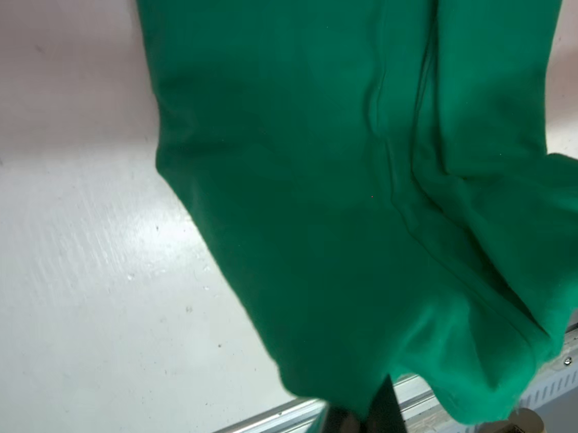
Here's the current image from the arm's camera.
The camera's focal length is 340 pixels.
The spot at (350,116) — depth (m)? 0.170 meters.
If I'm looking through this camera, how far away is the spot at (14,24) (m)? 0.138 meters.
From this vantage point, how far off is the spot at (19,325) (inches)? 7.2 inches.
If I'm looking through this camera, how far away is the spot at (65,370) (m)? 0.197 meters.
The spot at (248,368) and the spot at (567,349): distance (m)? 0.307 meters.
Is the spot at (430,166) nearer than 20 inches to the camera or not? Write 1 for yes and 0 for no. 1
